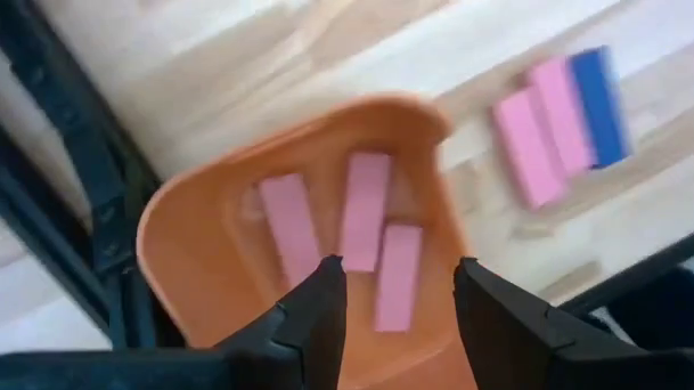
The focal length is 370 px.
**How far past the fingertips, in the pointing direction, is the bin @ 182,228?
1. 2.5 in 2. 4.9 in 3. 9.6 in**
1. 2.5 in

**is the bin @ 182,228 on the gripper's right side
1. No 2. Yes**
1. No

